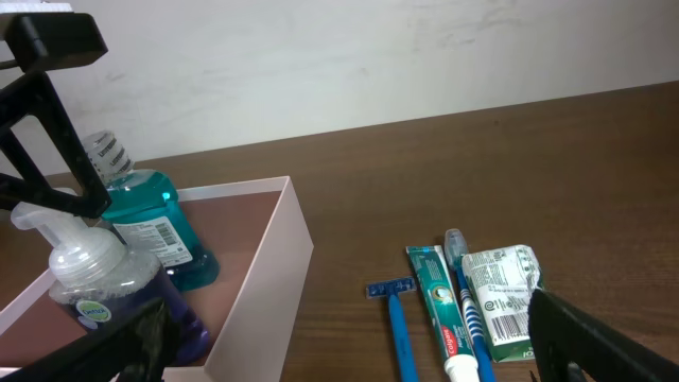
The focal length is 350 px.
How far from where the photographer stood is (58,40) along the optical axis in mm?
210

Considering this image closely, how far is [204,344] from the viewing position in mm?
299

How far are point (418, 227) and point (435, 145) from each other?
186 mm

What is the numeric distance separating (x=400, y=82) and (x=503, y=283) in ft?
1.335

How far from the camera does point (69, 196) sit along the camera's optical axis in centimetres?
18.7

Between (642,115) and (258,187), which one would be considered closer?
(258,187)

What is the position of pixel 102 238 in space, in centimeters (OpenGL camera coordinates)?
(-16.7, -3.5, -24.3)

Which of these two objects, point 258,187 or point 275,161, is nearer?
point 258,187

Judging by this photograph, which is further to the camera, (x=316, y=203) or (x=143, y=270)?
(x=316, y=203)

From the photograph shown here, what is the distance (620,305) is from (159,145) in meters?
0.756

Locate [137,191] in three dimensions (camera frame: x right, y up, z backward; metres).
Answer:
(-0.170, -0.002, -0.292)

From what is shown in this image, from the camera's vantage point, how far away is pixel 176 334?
92mm

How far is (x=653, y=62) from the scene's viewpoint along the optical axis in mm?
507

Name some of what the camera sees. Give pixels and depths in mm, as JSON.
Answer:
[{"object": "toothbrush", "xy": [467, 311], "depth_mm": 258}]

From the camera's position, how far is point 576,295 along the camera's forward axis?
0.264m

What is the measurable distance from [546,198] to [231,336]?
1.105ft

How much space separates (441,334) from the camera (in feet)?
0.789

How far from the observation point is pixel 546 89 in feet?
1.801
